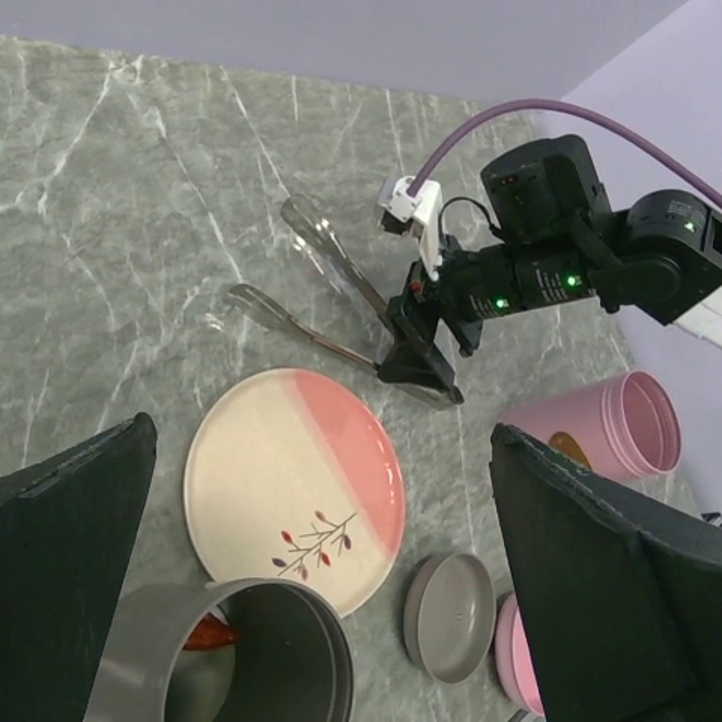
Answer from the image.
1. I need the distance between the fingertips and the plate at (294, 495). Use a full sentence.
The gap between the jaw tips and the plate at (294, 495) is about 13.8 in.
